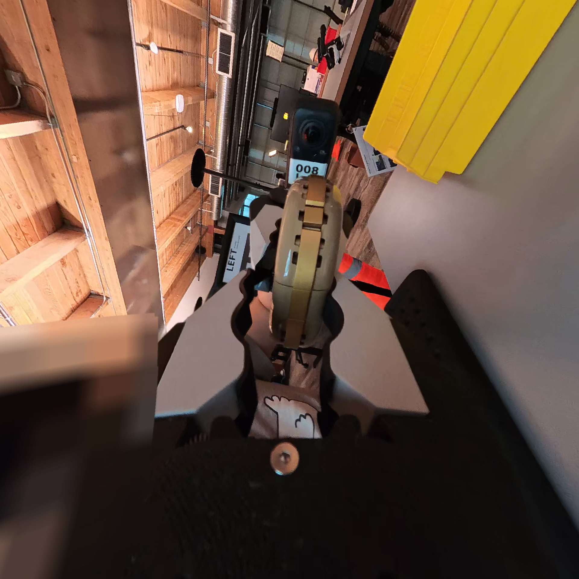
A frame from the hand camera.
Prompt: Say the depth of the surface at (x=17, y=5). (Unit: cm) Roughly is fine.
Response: 184 centimeters

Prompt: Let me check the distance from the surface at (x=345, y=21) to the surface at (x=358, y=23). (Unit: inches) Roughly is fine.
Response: 34 inches

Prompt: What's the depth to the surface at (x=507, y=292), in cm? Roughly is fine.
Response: 23 centimeters

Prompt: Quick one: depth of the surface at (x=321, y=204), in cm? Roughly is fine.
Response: 11 centimeters

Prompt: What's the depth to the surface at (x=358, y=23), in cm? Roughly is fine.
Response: 110 centimeters

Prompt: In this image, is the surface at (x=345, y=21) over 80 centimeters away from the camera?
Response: yes

